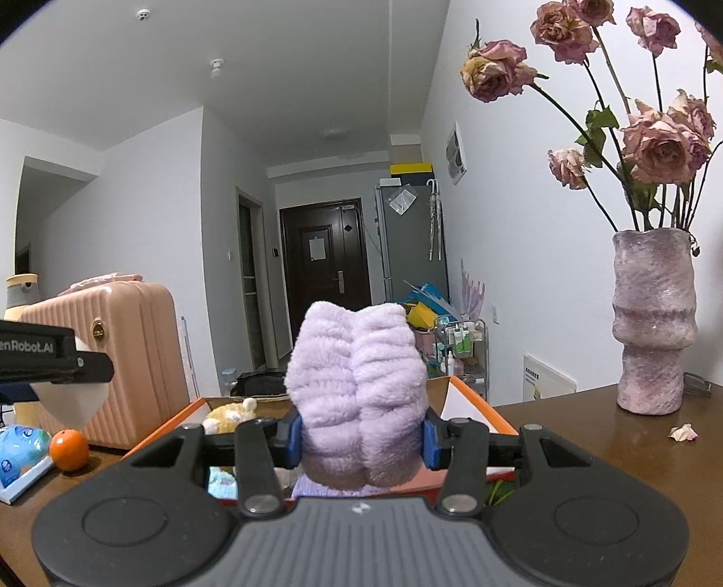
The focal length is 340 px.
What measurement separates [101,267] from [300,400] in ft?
11.467

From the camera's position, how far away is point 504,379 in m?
1.584

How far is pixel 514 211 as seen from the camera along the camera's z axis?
1255 mm

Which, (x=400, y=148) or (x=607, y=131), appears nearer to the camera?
(x=607, y=131)

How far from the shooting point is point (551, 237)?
982 millimetres

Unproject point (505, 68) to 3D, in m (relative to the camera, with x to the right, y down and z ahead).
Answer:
(0.121, -0.217, 0.202)

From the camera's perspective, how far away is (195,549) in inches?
1.57

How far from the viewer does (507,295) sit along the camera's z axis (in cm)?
148.8

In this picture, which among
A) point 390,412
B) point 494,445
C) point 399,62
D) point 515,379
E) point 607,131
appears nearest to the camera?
point 494,445

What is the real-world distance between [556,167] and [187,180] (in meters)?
2.848

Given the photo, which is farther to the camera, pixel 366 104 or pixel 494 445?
pixel 366 104

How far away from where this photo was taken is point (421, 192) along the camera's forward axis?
9.065 feet

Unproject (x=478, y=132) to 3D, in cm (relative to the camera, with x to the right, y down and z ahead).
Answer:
(60.2, -100.2, 146.5)

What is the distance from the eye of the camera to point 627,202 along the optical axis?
0.988ft

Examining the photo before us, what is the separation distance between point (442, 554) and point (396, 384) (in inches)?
2.92

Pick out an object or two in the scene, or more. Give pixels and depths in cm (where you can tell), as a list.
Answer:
- table (588,429): 32.9 cm
- vase (653,325)
- fallen petal (683,432)
- box (470,402): 33.0 cm
- yellow plush toy (228,413): 28.9 cm
- folded lilac fleece cloth (357,398): 11.7 cm

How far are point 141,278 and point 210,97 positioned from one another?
275.0cm

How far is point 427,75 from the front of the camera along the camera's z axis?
6.849ft
